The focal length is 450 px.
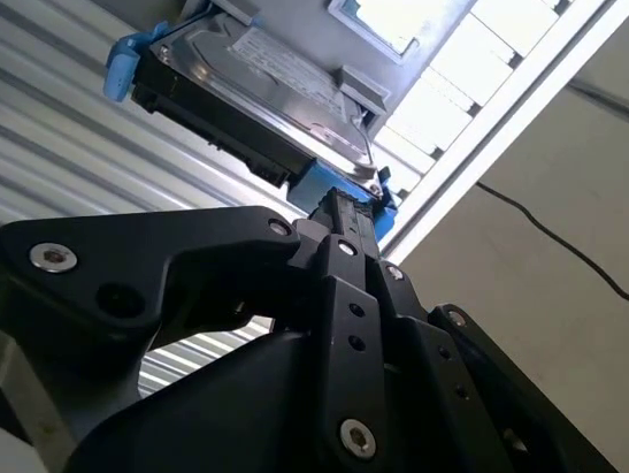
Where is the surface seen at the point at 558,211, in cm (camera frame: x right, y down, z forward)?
(70.1, -7.3, 127.5)

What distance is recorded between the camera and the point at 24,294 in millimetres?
63

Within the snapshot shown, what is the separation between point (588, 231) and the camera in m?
1.311

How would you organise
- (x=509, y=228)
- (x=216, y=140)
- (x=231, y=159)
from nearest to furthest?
(x=216, y=140), (x=231, y=159), (x=509, y=228)

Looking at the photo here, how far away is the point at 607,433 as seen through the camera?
1.895 m

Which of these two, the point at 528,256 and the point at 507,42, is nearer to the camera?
the point at 507,42

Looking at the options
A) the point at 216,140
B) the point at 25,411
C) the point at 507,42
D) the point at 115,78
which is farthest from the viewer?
the point at 507,42

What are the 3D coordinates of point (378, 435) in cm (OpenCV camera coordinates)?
(0.9, 2.8, 6.4)

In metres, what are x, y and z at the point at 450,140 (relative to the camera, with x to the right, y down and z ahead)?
(0.099, -0.070, 0.328)

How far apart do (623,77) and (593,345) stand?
972 mm

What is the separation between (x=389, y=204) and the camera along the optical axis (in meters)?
0.177

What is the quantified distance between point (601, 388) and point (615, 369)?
0.110 metres

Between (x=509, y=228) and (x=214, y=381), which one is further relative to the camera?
(x=509, y=228)

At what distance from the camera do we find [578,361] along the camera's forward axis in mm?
1635

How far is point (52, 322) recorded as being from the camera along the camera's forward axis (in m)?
0.063

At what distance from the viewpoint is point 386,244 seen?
38.0cm

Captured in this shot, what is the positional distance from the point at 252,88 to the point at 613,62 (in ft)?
3.932

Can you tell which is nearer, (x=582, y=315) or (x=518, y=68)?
(x=518, y=68)

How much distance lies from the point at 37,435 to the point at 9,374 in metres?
0.010

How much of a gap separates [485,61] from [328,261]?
0.835 ft

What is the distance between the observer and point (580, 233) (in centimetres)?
131.4

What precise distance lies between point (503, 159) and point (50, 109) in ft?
3.636

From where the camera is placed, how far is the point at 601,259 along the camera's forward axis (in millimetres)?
1367
